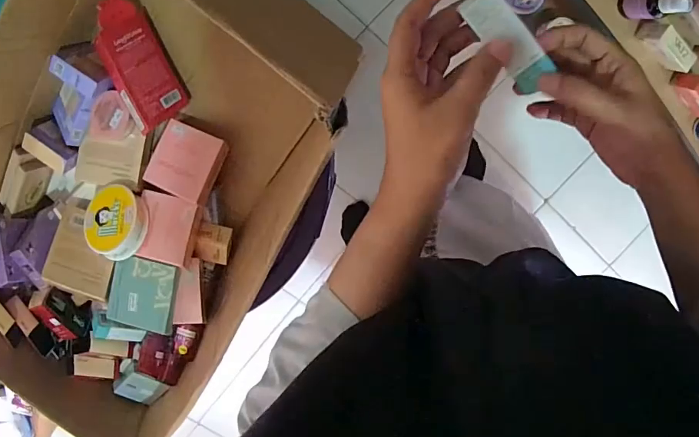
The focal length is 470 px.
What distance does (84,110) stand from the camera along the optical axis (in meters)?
0.492

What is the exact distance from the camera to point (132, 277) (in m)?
0.528

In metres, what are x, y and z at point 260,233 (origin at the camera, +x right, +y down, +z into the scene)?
(-0.107, 0.018, 0.563)

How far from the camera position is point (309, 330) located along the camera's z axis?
1.015ft

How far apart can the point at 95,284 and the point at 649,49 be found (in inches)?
30.17

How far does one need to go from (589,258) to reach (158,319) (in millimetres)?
1063

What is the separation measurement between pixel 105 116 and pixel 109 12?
0.409 feet

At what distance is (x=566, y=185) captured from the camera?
1.102 meters

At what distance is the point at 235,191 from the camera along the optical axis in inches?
23.45

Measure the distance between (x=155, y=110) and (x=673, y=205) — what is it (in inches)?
20.37

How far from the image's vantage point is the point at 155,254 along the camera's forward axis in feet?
1.740

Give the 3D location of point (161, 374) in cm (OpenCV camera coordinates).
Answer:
(-26.4, 20.2, 57.9)

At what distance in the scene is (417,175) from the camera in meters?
0.276

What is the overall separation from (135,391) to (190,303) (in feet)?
0.588

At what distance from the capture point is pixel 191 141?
52.7cm

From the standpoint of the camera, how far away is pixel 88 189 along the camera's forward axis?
0.561m

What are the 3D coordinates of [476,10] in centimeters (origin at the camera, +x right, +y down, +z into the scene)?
(7.1, -12.6, 25.8)
